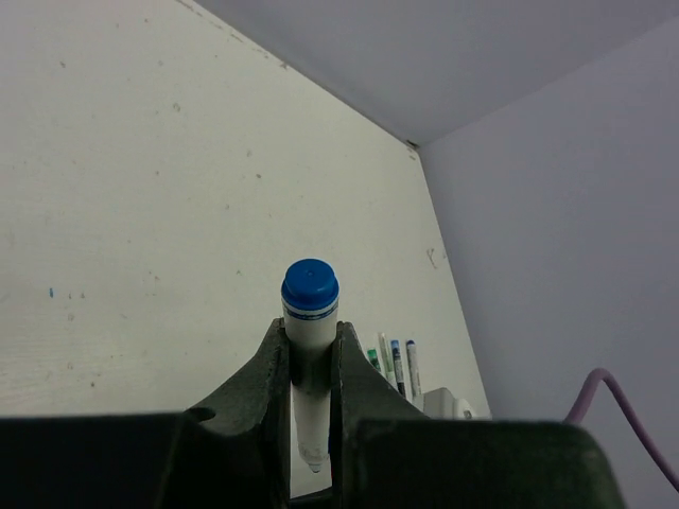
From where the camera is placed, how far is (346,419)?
0.222ft

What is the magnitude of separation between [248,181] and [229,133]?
0.056 meters

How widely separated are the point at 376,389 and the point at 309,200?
1.495ft

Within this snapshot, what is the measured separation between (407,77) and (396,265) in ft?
1.102

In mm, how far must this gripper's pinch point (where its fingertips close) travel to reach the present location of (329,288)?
44

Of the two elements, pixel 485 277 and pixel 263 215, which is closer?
pixel 263 215

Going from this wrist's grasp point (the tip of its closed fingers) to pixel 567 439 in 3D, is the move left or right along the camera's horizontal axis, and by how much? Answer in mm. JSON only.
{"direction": "right", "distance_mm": 26}

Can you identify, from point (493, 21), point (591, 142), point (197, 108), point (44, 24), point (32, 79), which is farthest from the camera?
point (591, 142)

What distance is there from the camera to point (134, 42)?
37.5 cm

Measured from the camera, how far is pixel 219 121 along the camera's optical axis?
43.6 cm

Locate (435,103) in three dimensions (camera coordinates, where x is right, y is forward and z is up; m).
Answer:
(0.179, 0.825, 0.309)

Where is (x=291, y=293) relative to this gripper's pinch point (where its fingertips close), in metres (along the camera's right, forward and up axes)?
(-0.006, -0.042, 0.015)

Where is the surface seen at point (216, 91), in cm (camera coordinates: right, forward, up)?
(-14.1, 44.8, 18.1)

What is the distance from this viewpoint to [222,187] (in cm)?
40.9

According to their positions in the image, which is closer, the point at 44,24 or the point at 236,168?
the point at 44,24

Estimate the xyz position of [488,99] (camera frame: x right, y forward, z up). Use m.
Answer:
(0.295, 0.852, 0.329)

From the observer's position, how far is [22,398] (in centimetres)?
23.0

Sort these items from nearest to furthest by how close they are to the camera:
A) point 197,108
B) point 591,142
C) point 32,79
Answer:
point 32,79, point 197,108, point 591,142

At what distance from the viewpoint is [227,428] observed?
62 millimetres

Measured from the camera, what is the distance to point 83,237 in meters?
0.284

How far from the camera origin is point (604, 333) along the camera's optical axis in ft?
2.452

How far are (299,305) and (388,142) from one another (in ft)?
2.490

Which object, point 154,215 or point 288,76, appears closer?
point 154,215

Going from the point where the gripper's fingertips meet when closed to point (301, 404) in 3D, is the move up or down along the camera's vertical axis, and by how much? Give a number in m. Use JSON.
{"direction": "down", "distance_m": 0.026}

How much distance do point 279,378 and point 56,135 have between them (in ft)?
0.980

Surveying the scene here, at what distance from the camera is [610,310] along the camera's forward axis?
745 mm

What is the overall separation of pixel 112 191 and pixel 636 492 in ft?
2.958
